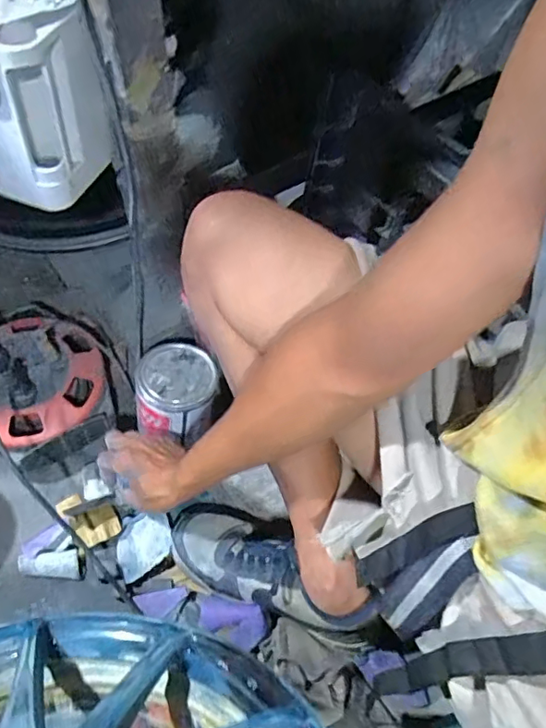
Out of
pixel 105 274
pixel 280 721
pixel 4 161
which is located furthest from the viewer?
pixel 105 274

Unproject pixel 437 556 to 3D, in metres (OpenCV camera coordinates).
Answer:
(0.115, 0.141, 0.394)

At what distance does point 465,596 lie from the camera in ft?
1.289

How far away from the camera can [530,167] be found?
0.258 metres

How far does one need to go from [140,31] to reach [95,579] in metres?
0.580

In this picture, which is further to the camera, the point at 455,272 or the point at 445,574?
the point at 445,574

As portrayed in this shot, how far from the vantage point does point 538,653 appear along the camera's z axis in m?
0.324

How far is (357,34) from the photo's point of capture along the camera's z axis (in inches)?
45.68

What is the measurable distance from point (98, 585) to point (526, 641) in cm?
48.7

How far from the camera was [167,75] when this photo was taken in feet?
1.800

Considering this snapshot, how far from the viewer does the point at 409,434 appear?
0.449 metres

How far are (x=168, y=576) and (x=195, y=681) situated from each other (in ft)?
0.709

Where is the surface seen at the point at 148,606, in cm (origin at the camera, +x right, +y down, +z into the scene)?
(-15.1, 29.3, 61.0)

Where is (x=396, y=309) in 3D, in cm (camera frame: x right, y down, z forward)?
(6.8, -2.7, 33.5)

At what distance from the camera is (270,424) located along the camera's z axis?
18.16 inches

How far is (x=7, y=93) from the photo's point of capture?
49.5cm

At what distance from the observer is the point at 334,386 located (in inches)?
15.82

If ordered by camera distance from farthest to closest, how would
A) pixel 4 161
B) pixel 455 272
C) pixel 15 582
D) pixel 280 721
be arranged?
pixel 15 582
pixel 4 161
pixel 280 721
pixel 455 272

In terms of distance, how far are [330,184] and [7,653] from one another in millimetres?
654

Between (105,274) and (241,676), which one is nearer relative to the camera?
(241,676)

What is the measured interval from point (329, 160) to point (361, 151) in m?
0.042

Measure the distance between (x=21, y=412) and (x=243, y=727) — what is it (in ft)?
1.564

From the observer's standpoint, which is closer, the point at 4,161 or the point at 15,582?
the point at 4,161
